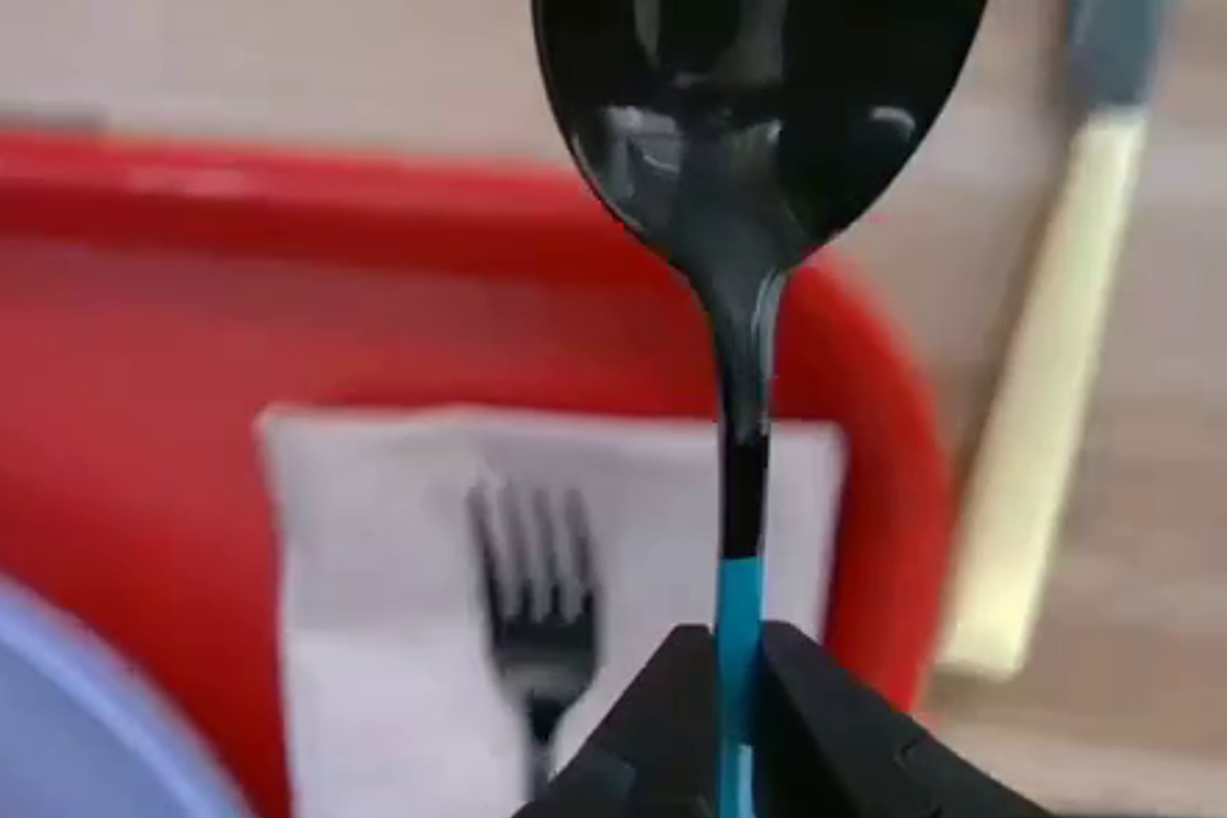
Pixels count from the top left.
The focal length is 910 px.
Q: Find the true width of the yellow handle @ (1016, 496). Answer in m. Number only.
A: 0.017
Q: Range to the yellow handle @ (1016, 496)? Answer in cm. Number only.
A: 18.3
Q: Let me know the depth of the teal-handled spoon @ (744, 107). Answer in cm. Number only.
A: 8.8
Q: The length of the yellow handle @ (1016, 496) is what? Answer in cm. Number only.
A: 11.4
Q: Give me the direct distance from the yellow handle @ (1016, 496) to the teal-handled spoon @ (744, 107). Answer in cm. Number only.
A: 12.1
